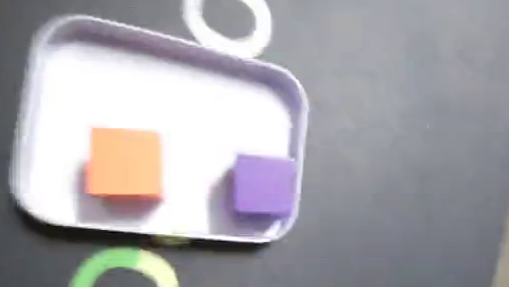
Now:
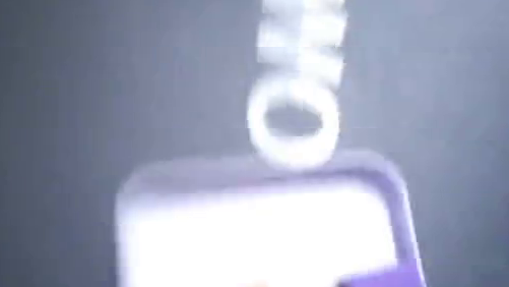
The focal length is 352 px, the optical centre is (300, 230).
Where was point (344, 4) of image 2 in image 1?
out of view
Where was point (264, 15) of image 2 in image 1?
out of view
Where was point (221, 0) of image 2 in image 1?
out of view
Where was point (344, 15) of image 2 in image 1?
out of view
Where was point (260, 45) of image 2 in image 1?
out of view
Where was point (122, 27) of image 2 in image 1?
out of view
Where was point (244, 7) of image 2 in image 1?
out of view
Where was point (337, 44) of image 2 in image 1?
out of view
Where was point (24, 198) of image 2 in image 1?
out of view
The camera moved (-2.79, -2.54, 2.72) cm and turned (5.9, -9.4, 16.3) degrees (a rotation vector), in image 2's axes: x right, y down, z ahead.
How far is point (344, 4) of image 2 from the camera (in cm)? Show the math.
Same point in image 1: out of view, so can't triangulate
Estimated depth ≈ 16.8 cm
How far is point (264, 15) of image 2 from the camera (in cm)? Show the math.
Same point in image 1: out of view, so can't triangulate
Estimated depth ≈ 16.0 cm
